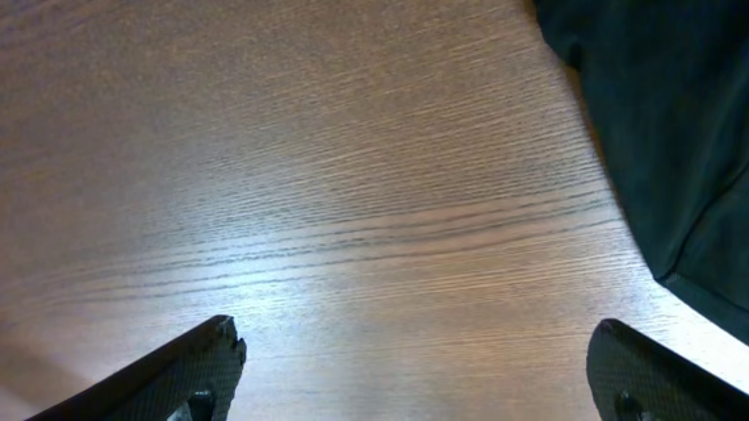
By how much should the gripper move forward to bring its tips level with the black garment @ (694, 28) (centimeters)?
9.0 centimeters
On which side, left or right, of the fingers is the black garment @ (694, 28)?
Right
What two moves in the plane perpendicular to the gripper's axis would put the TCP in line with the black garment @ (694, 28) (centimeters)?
10.0 centimeters to the right and 5.9 centimeters up
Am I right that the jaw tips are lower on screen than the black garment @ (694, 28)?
Yes
